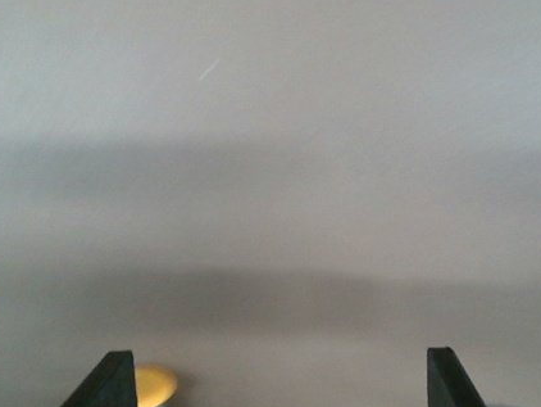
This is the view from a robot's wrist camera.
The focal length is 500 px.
<question>How far back from the lens is the point at (472,405)?</question>
<answer>~4.5 in</answer>
<question>Camera distance of the point at (226,213)?</question>
<answer>~10.8 in</answer>
<question>Quick sanity check: the point at (18,265) more than 5 in out from the camera? Write 1 for yes and 0 for no.</question>
<answer>1</answer>
<question>What's the camera depth reading for the point at (277,131)?</question>
<answer>~10.4 in</answer>
<question>The point at (380,334) is how far from the camera?</question>
<answer>~10.7 in</answer>
<question>Camera distance of the point at (486,346)?</question>
<answer>~10.4 in</answer>
<question>What's the depth to the point at (255,179)?</question>
<answer>~10.6 in</answer>
